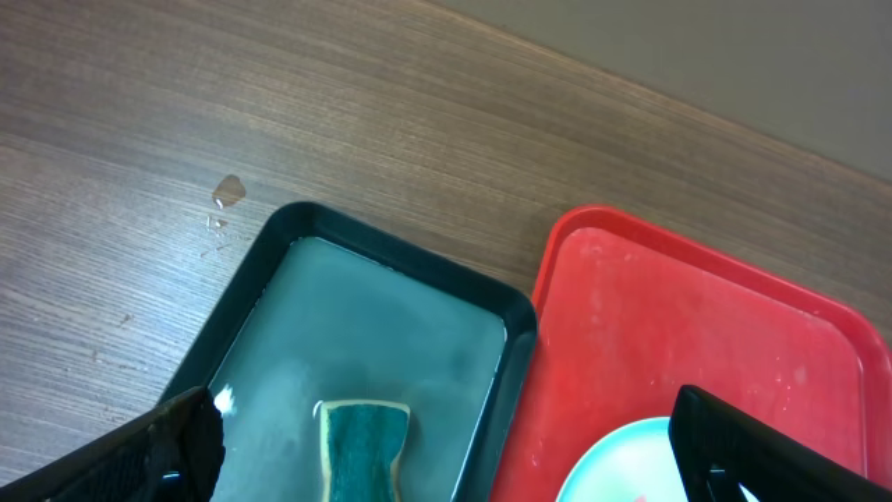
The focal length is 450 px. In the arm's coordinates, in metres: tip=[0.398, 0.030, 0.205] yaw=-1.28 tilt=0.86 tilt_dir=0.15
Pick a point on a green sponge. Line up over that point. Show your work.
Green sponge: at (364, 424)
Going straight down, the gripper lands at: (389, 429)
Error right in the picture ≈ -0.014 m
Error up in the picture ≈ 0.002 m
Picture right, in the arm's axes = (cos(yaw), sin(yaw)) = (cos(-1.28), sin(-1.28)) = (0.287, -0.958)
Picture up, in the arm's axes = (-sin(yaw), cos(yaw)) = (0.958, 0.287)
Move = error right × picture right + error up × picture up = -0.014 × (0.287, -0.958) + 0.002 × (0.958, 0.287) = (-0.002, 0.014) m
Target = tip + move = (0.398, 0.030) + (-0.002, 0.014) = (0.396, 0.044) m
Length of the move = √((-0.002)² + 0.014²) = 0.014 m
Lined up before the move (within 0.02 m)? 0.014 < 0.02, so yes
